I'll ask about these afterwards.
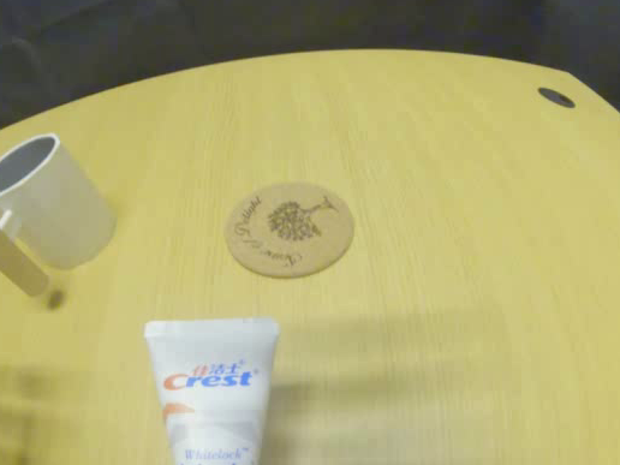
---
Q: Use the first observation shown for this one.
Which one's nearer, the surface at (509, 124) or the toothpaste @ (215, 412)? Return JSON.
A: {"estimate": "toothpaste @ (215, 412)"}
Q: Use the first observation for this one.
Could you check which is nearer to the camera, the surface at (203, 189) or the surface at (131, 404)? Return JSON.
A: {"estimate": "surface at (131, 404)"}
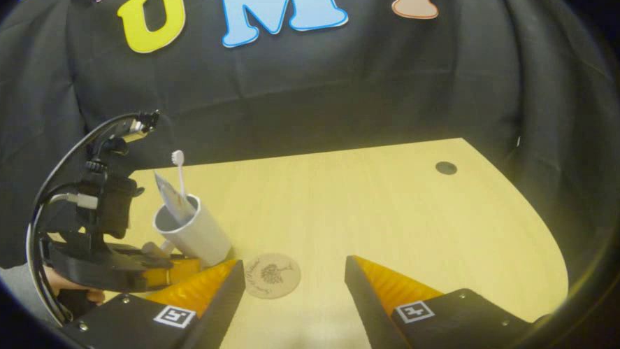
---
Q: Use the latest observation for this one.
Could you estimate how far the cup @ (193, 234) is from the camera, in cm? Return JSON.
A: {"estimate_cm": 25.0}
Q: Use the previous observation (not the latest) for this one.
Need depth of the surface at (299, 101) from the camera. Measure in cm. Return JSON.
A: {"estimate_cm": 42.8}
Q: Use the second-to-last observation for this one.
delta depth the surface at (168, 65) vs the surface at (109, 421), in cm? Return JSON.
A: {"estimate_cm": 42.4}
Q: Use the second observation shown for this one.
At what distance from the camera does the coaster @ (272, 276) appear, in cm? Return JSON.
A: {"estimate_cm": 30.1}
